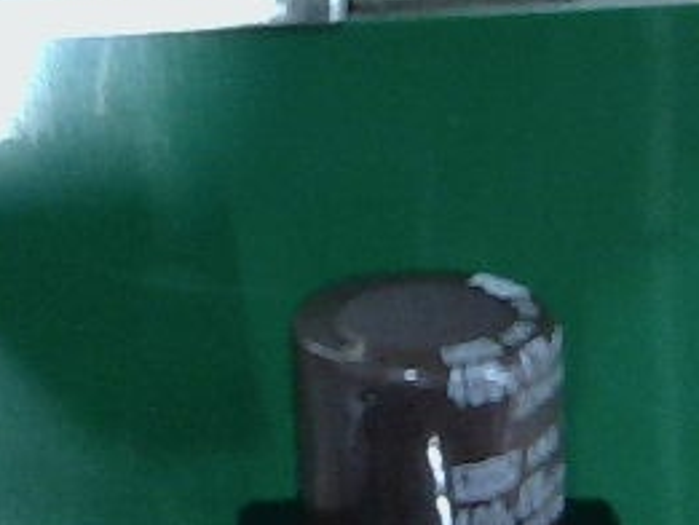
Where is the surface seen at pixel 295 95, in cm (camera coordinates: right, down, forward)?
(-0.7, -2.3, 16.6)

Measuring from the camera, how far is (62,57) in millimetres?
160

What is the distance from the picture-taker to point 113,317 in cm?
17.3

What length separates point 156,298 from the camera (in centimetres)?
17.3

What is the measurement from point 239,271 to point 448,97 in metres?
0.038

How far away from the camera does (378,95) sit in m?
0.168

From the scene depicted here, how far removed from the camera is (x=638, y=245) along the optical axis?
0.593 ft

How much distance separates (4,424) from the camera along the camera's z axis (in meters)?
0.176

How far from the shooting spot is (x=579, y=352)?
7.27 inches

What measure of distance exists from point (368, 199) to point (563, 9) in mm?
38

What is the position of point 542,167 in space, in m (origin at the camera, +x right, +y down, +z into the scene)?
(0.027, -0.013, 0.175)

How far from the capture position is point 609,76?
0.172 metres

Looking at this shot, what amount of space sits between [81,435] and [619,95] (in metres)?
0.090

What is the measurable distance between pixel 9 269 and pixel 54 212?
1.0 cm

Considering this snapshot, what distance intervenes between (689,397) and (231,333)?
2.73 inches

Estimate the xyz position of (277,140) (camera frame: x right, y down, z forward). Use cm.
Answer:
(-1.0, -1.7, 16.8)

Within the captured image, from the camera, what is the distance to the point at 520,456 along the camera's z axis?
0.457 feet
